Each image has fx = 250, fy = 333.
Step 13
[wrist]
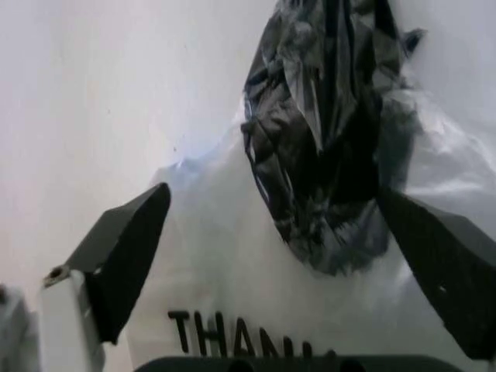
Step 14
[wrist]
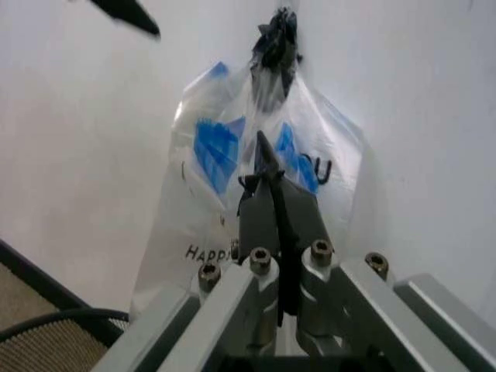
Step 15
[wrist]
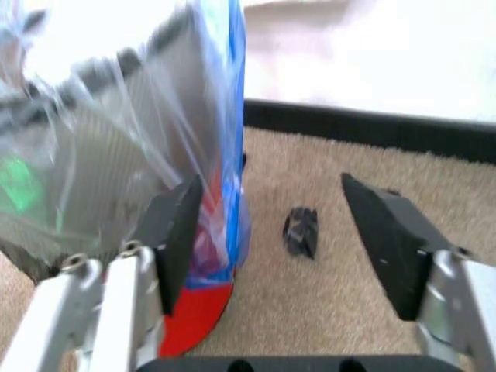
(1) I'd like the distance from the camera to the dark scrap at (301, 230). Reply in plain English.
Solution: Relative to the camera, the dark scrap at (301, 230) sits at a depth of 37 cm.
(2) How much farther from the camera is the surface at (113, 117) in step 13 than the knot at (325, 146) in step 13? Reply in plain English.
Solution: The surface at (113, 117) in step 13 sits deeper in the scene than the knot at (325, 146) in step 13, by 14 cm.
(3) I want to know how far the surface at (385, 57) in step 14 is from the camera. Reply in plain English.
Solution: The picture puts the surface at (385, 57) in step 14 at a depth of 39 cm.
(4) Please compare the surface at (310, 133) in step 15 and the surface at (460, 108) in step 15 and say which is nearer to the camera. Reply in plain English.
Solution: Looking at the surface at (310, 133) in step 15 and the surface at (460, 108) in step 15, the camera sits closer to the surface at (460, 108) in step 15.
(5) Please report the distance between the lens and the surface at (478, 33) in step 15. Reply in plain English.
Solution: In camera coordinates, the surface at (478, 33) in step 15 has a depth of 31 cm.
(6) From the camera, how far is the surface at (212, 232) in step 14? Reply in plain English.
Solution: The distance between the lens and the surface at (212, 232) in step 14 is 46 cm.
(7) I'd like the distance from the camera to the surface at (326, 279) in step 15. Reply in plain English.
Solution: The camera is separated from the surface at (326, 279) in step 15 by 33 cm.
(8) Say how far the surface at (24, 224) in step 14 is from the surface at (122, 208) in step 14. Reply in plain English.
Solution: The segment joining the surface at (24, 224) in step 14 and the surface at (122, 208) in step 14 has a length of 36 cm.
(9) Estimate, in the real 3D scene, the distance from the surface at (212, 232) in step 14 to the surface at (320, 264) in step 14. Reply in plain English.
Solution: The straight-line distance between the surface at (212, 232) in step 14 and the surface at (320, 264) in step 14 is 39 cm.
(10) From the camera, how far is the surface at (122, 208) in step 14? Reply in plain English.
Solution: The depth of the surface at (122, 208) in step 14 is 58 cm.
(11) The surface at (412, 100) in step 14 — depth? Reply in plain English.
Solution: Judging by eye, the surface at (412, 100) in step 14 is 38 cm from the camera.
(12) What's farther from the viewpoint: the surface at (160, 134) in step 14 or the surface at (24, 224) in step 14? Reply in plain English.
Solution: In terms of distance to the camera, between the surface at (160, 134) in step 14 and the surface at (24, 224) in step 14 the larger belongs to the surface at (24, 224) in step 14.
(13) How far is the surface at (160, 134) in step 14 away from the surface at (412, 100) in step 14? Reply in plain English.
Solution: The distance of the surface at (160, 134) in step 14 from the surface at (412, 100) in step 14 is about 46 cm.
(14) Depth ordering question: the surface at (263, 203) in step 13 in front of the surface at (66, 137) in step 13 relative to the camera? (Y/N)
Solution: Y.
